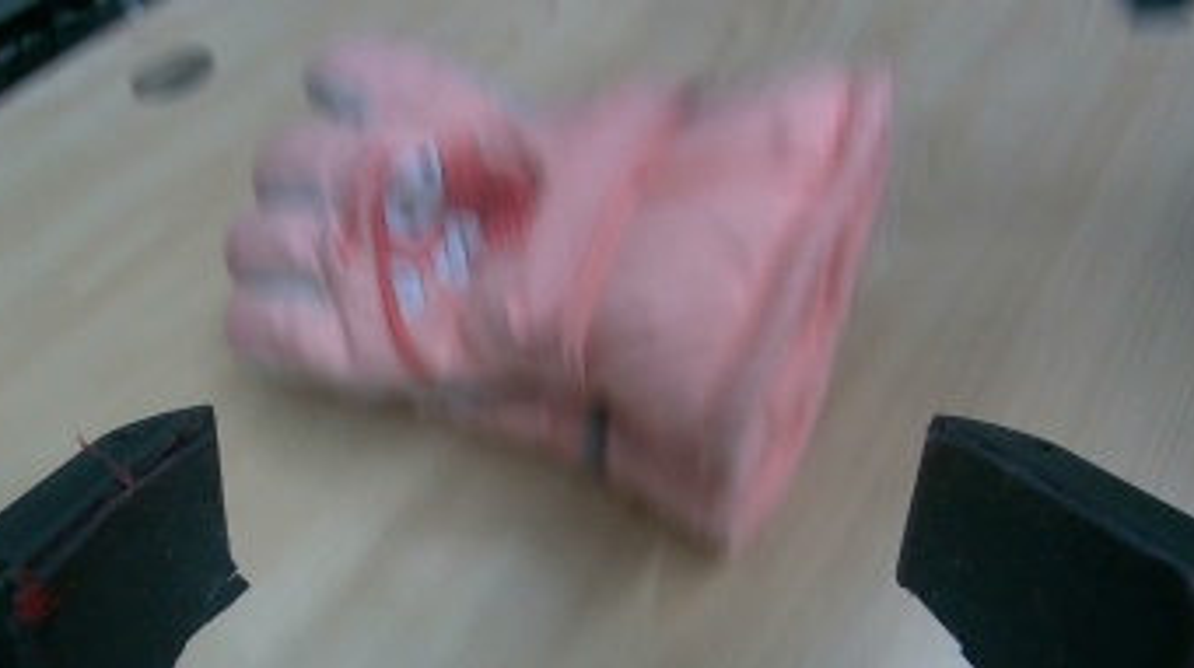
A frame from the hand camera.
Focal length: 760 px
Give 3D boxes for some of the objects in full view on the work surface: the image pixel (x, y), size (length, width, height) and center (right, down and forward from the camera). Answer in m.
- pink glove: [649, 288], [0.175, 0.093, 0.092], [-0.022, -0.014, 0.228] m

